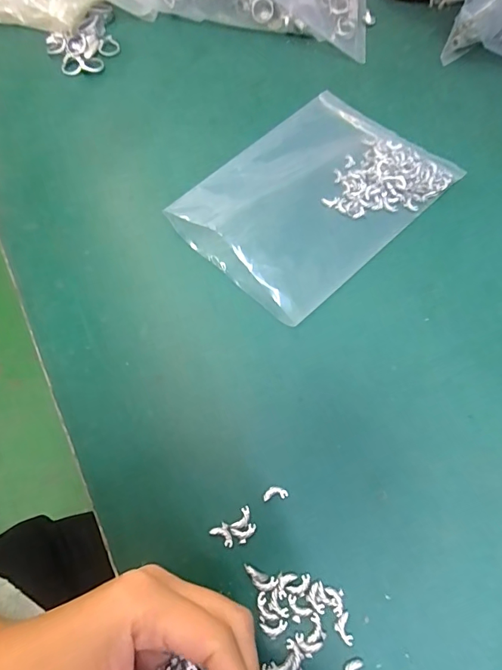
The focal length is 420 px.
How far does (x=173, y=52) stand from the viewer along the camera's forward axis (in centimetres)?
41.4

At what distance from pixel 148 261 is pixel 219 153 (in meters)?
0.111

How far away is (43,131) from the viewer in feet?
1.248

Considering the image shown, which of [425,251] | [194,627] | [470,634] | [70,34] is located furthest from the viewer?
[70,34]

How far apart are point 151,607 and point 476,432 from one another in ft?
0.687

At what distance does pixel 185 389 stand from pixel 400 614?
0.178 meters

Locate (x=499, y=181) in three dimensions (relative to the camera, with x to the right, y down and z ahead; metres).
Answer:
(0.198, -0.122, 0.333)

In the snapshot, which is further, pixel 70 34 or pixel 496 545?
pixel 70 34

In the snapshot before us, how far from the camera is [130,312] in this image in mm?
304

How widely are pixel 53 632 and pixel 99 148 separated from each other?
1.151 feet

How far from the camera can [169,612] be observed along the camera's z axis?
163 mm

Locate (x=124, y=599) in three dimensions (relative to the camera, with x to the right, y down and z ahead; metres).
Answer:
(-0.050, 0.105, 0.165)

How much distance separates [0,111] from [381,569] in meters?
0.493

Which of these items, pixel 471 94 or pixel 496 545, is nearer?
pixel 496 545

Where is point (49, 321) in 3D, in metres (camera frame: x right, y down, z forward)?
(-0.146, -0.010, 0.301)

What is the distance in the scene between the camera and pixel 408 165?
1.091 feet

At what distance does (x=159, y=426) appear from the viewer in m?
0.271

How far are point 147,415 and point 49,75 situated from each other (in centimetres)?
36.1

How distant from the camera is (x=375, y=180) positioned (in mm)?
331

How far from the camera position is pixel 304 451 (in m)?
0.259

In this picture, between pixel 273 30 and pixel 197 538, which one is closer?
pixel 197 538

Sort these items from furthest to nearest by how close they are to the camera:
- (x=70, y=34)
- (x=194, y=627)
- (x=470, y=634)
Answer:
(x=70, y=34) → (x=470, y=634) → (x=194, y=627)

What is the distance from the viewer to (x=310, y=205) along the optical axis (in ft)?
1.059
